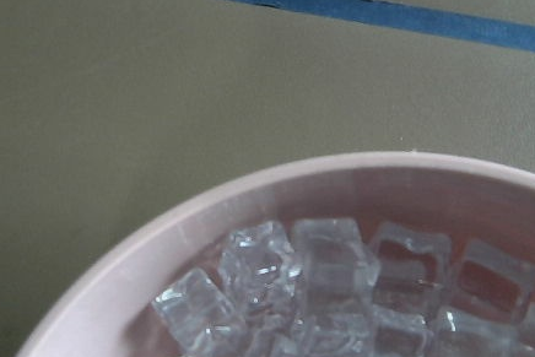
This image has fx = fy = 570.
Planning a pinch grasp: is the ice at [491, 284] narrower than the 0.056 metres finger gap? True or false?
true
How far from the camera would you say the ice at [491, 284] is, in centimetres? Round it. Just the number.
17
